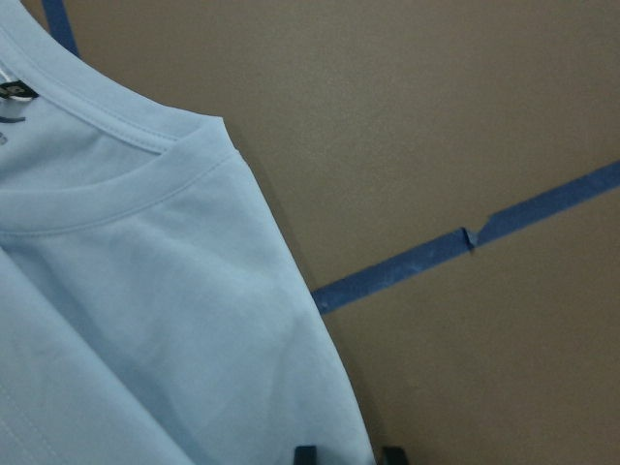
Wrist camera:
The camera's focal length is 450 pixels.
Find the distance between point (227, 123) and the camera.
8 in
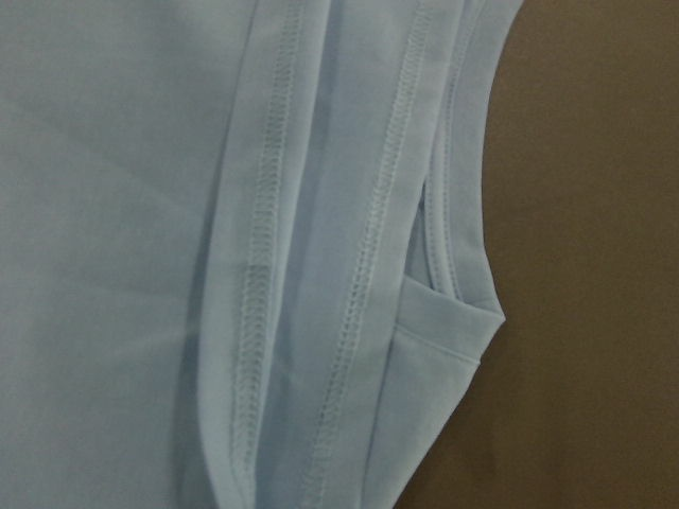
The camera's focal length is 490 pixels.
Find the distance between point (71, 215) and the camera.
6 in
